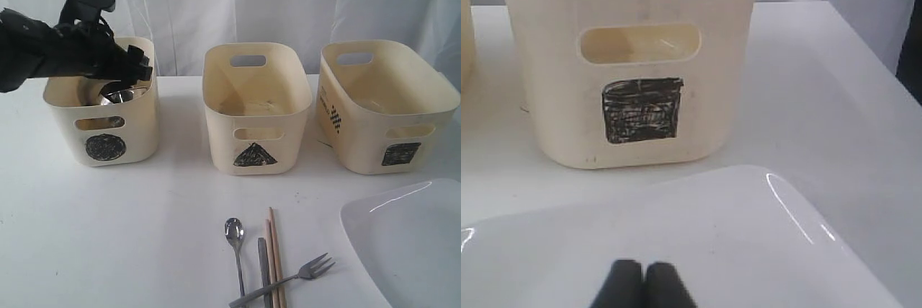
To grab the white plate at (734, 230), do I steer left or right? -> right
What advance is still needed to bring the fingertips level with the white plate at (734, 230)? (in mm) Number only. -> 228
